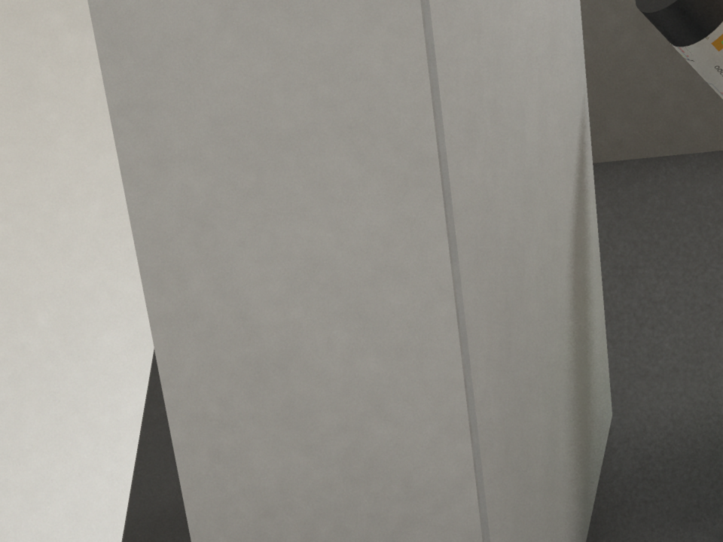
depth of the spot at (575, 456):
5.6 feet.
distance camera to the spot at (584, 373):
5.8 feet.
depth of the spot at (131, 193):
4.3 feet.
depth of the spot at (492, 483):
4.6 feet.
